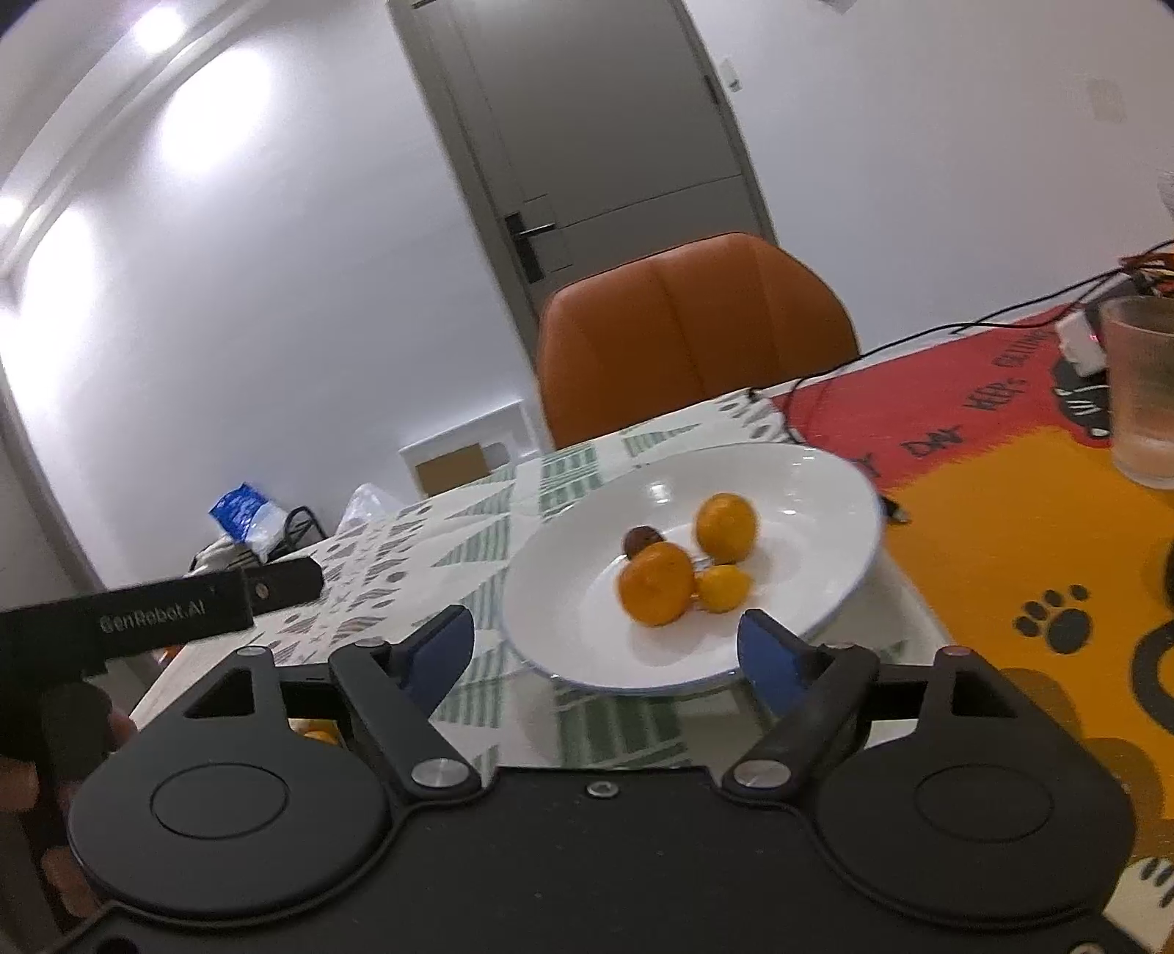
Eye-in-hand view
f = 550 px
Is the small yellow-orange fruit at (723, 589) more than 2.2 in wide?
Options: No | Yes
No
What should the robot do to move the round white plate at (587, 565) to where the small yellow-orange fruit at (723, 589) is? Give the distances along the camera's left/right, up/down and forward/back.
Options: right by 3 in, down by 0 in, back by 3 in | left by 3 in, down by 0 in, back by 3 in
right by 3 in, down by 0 in, back by 3 in
